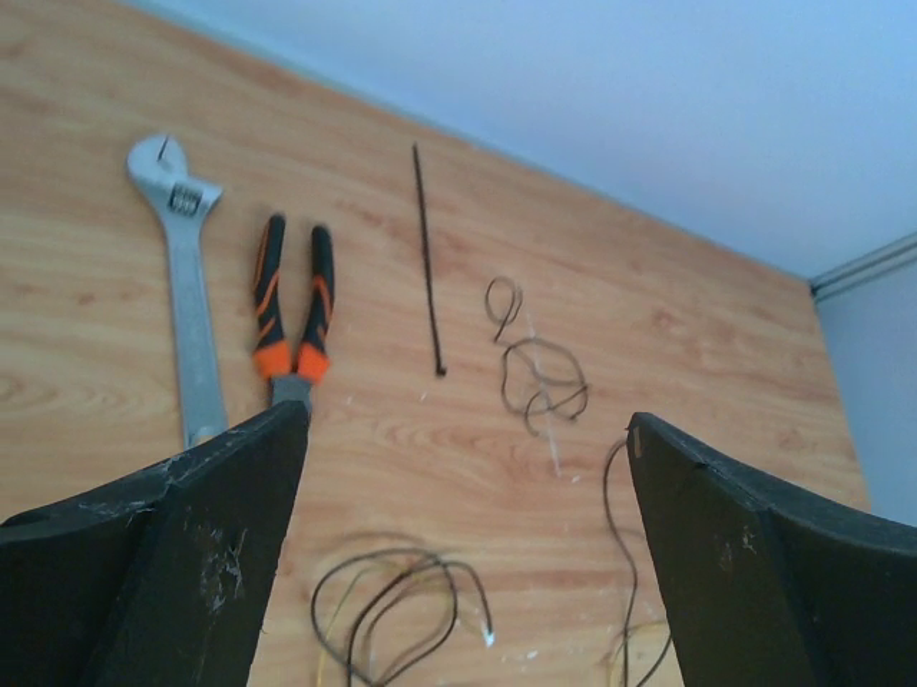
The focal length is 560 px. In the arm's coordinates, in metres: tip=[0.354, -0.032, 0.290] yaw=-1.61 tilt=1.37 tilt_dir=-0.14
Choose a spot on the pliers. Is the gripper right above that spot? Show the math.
Pliers: at (291, 379)
Spot straight below the gripper: (272, 541)
Error right in the picture ≈ -0.009 m (as if seen from straight overhead; perspective puts the point's pixel right of the landing spot)
Error up in the picture ≈ 0.108 m
Picture right, in the arm's axes = (cos(yaw), sin(yaw)) = (cos(-1.61), sin(-1.61)) = (-0.039, -0.999)
Picture up, in the arm's axes = (-sin(yaw), cos(yaw)) = (0.999, -0.039)
Move = error right × picture right + error up × picture up = -0.009 × (-0.039, -0.999) + 0.108 × (0.999, -0.039) = (0.108, 0.005) m
Target = tip + move = (0.354, -0.032) + (0.108, 0.005) = (0.462, -0.027) m
Distance to move = √(0.108² + 0.005²) = 0.108 m
Lined up (within 0.02 m)? 0.108 ≥ 0.02, so no
